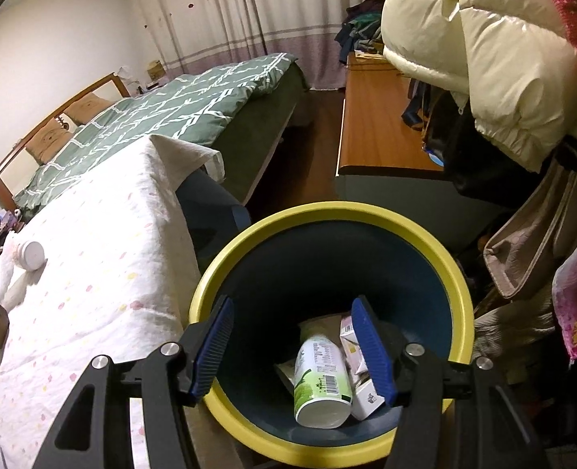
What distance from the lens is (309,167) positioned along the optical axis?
1.540m

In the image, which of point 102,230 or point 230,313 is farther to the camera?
point 102,230

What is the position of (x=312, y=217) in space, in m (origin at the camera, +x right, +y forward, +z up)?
(0.024, 0.248, 0.017)

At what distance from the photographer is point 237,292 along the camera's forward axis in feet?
0.780

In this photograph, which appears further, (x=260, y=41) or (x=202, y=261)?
(x=260, y=41)

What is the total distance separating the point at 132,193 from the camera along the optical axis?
240 mm

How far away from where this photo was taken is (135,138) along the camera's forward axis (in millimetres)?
976

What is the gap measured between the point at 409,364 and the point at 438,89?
50.7 cm

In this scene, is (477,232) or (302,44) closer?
(477,232)

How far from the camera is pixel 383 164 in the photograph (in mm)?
476

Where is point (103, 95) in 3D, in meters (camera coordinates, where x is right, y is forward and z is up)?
(-2.020, 1.841, 1.524)

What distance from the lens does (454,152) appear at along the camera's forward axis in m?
0.277

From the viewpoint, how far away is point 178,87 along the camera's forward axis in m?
1.565

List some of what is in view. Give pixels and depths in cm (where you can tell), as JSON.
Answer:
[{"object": "pink-white carton", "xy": [367, 401], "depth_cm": 20.4}, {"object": "white bottle", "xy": [31, 256]}, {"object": "wooden cabinet", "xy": [380, 136], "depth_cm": 55.2}, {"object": "green-white bottle", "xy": [323, 379], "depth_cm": 19.7}, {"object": "yellow-rimmed bin", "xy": [335, 213], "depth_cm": 24.3}]

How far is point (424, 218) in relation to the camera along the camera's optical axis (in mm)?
522

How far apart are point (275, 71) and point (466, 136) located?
140.3 centimetres

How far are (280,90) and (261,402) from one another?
1.558 m

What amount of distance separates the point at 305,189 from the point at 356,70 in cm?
72.5
